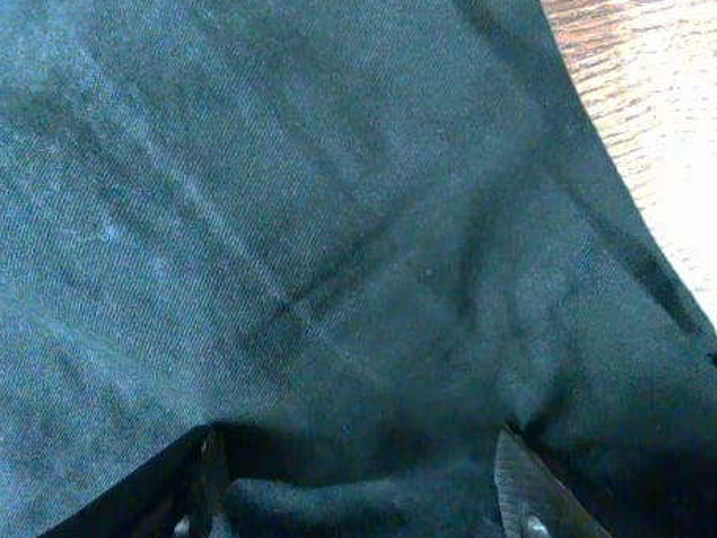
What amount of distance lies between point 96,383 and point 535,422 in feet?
0.283

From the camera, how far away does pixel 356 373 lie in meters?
0.095

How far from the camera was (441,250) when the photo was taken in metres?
0.090

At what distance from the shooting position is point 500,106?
3.43 inches

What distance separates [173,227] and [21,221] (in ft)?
0.104

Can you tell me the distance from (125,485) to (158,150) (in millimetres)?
59

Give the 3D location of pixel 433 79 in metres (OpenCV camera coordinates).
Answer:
(0.013, -0.033, 0.087)

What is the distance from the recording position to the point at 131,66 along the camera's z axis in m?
0.096

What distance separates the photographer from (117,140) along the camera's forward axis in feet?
0.319

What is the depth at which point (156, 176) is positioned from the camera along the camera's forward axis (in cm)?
9.7

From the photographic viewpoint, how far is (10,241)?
0.331ft

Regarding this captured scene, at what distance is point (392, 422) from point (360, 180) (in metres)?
0.045

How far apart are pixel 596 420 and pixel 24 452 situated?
0.115m

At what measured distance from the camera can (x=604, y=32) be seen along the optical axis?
0.087 meters

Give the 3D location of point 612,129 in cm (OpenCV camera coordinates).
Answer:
(4.4, -2.4, 8.8)

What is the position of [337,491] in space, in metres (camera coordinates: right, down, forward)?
(-0.004, 0.044, 0.101)

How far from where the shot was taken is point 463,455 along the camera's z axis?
0.098m

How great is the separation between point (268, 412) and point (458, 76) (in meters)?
0.070
